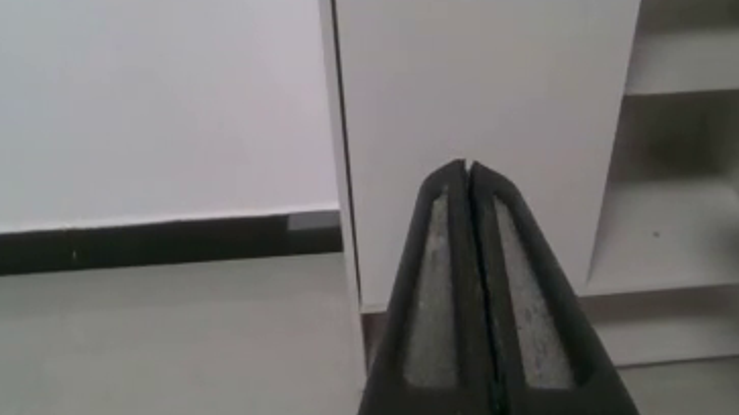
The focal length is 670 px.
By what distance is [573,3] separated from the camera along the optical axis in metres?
0.546

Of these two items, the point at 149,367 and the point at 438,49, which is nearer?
the point at 438,49

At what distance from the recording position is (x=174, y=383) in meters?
0.858

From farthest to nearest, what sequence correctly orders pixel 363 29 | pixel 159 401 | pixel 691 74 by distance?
1. pixel 159 401
2. pixel 691 74
3. pixel 363 29

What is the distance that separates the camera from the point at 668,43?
754mm

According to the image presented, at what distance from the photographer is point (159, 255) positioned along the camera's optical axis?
3.292 ft

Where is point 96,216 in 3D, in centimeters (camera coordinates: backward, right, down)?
(-97.6, -39.5, 1.4)

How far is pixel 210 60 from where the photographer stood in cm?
85.5

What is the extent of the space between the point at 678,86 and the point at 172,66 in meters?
0.608

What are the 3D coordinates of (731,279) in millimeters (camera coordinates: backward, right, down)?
(-771, 440, 88)

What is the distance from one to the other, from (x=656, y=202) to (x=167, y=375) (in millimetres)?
688

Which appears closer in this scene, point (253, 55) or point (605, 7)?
point (605, 7)

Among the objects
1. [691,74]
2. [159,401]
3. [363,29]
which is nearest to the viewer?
[363,29]

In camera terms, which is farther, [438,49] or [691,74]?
[691,74]

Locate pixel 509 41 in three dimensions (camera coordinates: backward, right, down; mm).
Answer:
(-563, 121, -143)

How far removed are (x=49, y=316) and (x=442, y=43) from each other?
70.2cm

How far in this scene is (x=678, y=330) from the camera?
0.871 m

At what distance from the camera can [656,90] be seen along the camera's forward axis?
678 millimetres

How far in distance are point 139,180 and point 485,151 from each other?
0.539 m

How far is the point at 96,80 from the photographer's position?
0.863 metres

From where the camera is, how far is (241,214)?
98.6 cm

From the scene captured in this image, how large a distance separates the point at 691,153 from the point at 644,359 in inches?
12.29

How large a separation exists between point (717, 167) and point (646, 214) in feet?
0.482
